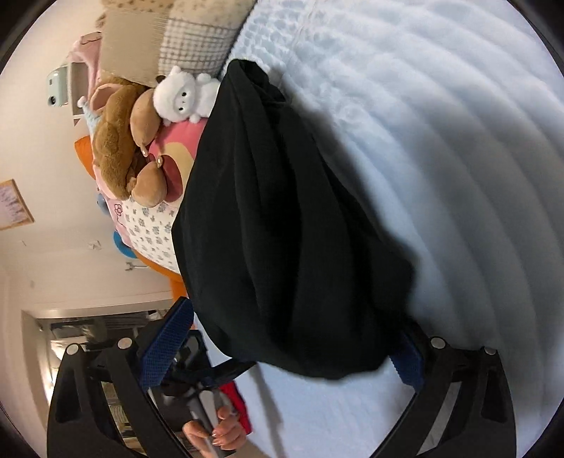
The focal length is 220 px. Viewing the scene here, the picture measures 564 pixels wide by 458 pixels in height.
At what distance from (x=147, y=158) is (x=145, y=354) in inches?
22.89

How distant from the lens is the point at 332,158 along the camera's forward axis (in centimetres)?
11.9

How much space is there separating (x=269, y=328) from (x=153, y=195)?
1.825 feet

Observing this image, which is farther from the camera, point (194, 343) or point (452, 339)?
point (194, 343)

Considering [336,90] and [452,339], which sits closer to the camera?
[452,339]

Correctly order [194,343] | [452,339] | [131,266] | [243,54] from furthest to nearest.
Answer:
[131,266]
[243,54]
[194,343]
[452,339]

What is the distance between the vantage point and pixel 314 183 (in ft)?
0.323

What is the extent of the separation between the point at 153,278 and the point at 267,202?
5.904 ft

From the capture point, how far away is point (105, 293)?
1.241m

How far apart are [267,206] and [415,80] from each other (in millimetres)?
91

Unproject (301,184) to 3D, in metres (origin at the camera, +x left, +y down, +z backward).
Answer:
(-0.009, -0.023, -0.100)

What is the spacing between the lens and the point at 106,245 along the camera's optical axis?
50.86 inches

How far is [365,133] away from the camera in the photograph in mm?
95

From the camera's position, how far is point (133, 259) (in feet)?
4.942

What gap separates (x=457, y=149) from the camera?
0.056 m

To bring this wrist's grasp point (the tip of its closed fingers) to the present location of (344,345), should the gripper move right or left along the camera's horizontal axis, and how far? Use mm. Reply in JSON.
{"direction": "right", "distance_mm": 25}

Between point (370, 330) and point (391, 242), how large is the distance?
4.1 cm

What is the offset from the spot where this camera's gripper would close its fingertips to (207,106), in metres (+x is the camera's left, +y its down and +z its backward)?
(0.178, -0.330, -0.287)

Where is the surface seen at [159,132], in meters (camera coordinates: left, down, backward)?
(0.321, -0.258, -0.447)

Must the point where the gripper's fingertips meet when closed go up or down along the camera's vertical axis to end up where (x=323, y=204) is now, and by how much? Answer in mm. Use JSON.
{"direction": "up", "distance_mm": 49}

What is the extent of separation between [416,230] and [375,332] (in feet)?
0.153

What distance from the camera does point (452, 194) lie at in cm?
6.2

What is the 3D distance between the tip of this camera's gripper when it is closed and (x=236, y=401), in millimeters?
689

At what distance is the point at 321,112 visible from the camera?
0.119 meters

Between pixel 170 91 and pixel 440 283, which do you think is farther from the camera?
pixel 170 91

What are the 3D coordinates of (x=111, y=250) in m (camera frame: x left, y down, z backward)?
(1.408, 0.139, -1.357)

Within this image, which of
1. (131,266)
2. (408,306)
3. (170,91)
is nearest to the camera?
(408,306)
